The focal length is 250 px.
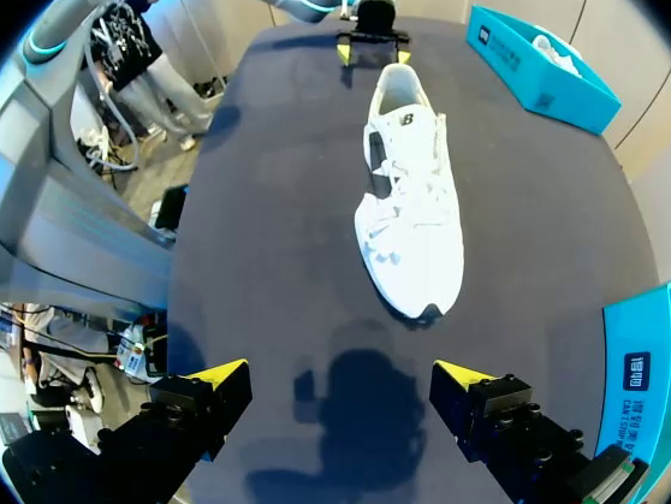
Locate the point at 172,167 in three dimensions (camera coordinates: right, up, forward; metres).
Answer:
(-1.188, 0.640, 1.505)

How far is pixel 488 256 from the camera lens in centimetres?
26.8

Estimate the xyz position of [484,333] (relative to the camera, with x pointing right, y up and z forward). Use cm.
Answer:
(16.7, -8.9, 23.8)

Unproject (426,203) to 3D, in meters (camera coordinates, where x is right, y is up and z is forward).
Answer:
(0.082, 0.045, 0.217)

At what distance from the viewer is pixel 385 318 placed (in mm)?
260

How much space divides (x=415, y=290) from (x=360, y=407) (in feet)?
0.454

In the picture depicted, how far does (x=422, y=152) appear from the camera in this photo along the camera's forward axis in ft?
0.728

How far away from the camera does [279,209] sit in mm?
322

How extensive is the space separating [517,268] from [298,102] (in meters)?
0.436

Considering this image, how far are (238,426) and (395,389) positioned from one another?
0.189m

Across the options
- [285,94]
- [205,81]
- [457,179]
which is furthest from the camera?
[205,81]

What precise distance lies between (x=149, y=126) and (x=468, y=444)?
2830 mm

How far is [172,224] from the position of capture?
33.76 inches

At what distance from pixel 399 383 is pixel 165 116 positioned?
6.287 ft

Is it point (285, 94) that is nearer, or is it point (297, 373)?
point (297, 373)

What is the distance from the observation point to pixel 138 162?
1653 mm

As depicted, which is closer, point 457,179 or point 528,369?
point 528,369

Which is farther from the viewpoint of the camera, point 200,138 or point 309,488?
point 200,138

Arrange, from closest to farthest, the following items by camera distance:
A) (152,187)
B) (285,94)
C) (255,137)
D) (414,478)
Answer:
(414,478) → (255,137) → (285,94) → (152,187)

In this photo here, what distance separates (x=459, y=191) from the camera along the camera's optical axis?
302 millimetres

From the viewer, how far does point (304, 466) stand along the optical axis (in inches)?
8.21

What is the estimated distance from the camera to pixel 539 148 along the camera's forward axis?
1.046ft

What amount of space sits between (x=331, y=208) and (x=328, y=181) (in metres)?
0.043
